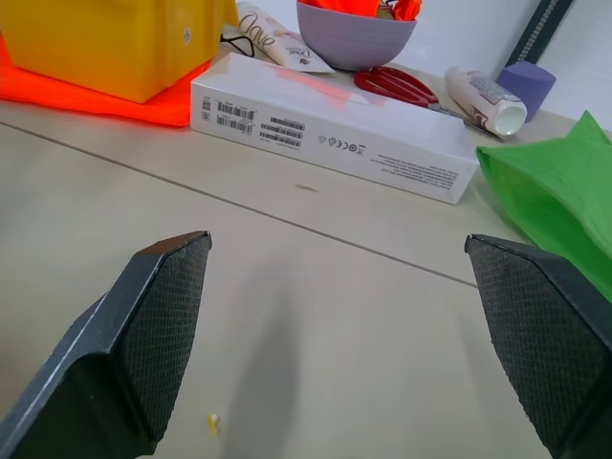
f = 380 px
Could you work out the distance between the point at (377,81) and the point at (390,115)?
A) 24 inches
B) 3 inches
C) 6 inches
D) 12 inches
C
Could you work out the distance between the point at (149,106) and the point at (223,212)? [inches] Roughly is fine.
5 inches
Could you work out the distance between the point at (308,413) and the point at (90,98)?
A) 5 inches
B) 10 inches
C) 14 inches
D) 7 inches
B
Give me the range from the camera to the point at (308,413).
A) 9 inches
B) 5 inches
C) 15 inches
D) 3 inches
B
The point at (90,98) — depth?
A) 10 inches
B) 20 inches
A
